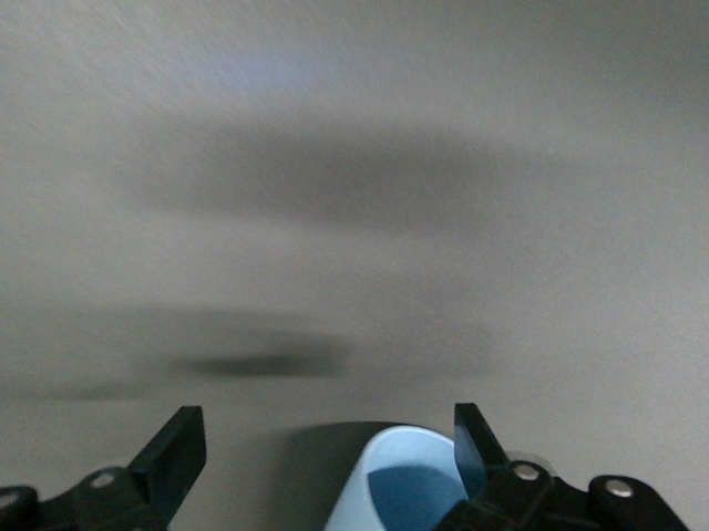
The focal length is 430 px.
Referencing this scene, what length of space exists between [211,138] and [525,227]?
134mm

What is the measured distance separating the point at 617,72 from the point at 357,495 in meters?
0.203

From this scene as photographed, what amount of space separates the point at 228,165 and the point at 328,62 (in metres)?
0.050

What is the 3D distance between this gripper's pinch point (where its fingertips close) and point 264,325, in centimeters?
5.1

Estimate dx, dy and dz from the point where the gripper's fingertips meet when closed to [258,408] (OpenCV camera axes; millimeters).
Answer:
(-35, 1, 32)

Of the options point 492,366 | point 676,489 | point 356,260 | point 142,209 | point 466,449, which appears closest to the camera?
point 466,449

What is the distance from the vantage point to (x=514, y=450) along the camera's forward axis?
243 millimetres

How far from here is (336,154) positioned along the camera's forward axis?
6.31 inches

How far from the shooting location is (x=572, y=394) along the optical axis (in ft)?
0.772

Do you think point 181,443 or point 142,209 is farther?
point 142,209

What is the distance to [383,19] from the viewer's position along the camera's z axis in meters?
0.146

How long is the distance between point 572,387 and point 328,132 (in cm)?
18.8

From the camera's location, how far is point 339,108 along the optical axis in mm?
154

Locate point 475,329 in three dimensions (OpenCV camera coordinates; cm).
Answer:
(5.6, 2.8, 20.4)

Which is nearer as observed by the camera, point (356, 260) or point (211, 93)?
point (211, 93)

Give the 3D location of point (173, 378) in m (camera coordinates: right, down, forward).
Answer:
(-0.079, 0.046, 0.182)

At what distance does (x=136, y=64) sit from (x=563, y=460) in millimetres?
290

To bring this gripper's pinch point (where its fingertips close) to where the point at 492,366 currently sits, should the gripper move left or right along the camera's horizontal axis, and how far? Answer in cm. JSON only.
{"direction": "right", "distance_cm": 7.8}

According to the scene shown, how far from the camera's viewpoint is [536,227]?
19.0 centimetres

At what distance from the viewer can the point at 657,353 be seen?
0.777 feet

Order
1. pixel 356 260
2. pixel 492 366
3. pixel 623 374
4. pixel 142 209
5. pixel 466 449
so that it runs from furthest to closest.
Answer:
pixel 623 374 > pixel 492 366 > pixel 356 260 > pixel 142 209 > pixel 466 449

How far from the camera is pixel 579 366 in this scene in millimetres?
228

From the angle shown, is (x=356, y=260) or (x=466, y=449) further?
(x=356, y=260)

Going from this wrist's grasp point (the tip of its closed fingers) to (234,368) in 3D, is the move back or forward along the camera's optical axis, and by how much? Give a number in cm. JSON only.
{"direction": "forward", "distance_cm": 2.2}

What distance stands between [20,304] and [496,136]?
0.631 feet

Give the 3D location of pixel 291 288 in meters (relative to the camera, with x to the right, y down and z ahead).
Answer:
(-0.027, 0.007, 0.177)

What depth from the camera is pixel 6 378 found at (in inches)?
6.58
